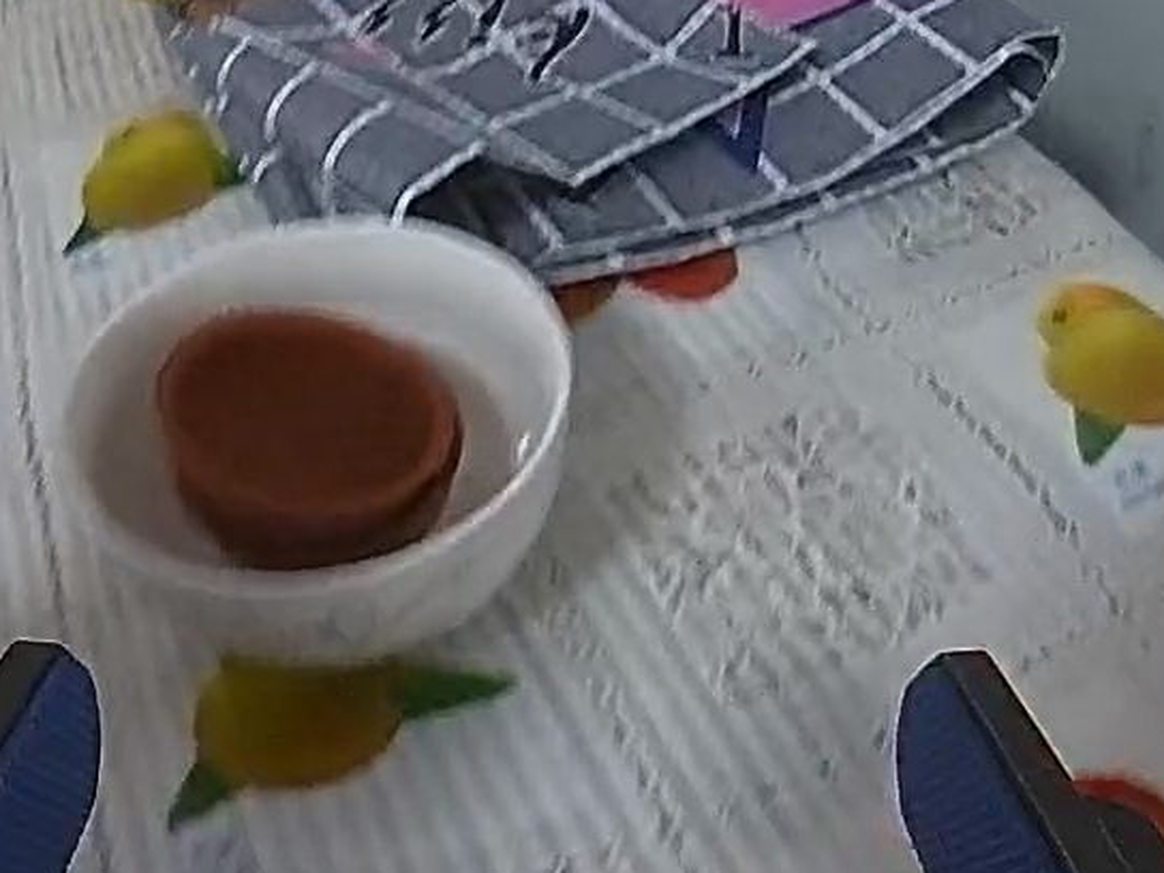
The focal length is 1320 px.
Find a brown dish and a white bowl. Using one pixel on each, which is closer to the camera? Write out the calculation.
Brown dish: at (313, 433), depth ≈ 30.5 cm
White bowl: at (431, 287), depth ≈ 34.0 cm
Compare the depths: 30.5 < 34.0
Closer: brown dish
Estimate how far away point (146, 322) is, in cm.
33.0
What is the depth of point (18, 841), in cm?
9.2
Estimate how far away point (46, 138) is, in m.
0.507
